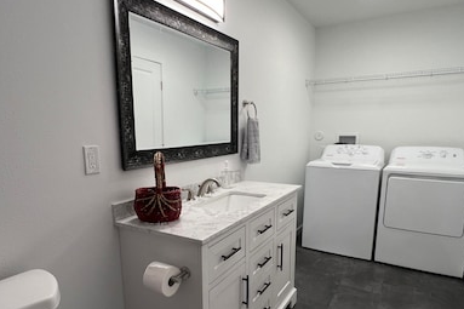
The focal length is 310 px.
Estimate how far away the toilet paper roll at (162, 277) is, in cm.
115.0
